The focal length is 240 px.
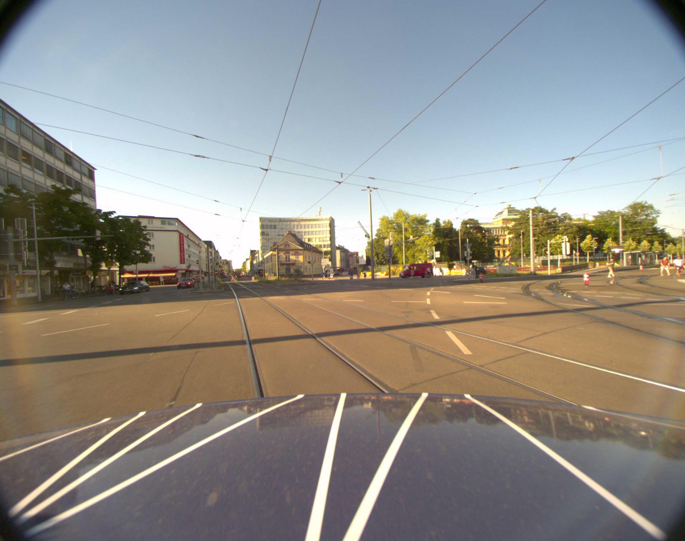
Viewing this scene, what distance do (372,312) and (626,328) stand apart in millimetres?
6891

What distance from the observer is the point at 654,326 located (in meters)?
6.04

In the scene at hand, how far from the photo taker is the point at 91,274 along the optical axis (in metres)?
34.1

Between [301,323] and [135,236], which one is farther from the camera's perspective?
[135,236]

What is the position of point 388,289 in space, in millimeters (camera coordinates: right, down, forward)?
(3562, 1325, 19144)

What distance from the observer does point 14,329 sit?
8.39m

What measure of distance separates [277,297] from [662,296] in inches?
769

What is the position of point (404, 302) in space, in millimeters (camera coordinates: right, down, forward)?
(2932, 1417, 11584)

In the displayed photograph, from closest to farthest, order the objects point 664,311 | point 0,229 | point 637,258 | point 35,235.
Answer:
point 664,311 → point 0,229 → point 35,235 → point 637,258

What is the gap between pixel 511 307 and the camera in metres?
9.30

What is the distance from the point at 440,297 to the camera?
12.7m

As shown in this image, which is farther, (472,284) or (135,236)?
(135,236)

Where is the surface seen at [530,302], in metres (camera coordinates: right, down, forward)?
(8.08, 1.25, 10.44)

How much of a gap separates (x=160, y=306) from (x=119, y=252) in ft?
93.2

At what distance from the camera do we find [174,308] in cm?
1261

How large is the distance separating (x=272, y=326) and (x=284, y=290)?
13.8 meters

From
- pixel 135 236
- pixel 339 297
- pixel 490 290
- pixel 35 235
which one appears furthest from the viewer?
pixel 135 236

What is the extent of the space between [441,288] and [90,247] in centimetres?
4382

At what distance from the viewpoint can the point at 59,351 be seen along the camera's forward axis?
554 cm

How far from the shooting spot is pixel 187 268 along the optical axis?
59.3 meters

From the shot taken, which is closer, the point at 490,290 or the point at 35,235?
the point at 490,290

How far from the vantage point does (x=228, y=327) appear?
765 centimetres

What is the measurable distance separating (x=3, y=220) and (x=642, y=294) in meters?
42.1
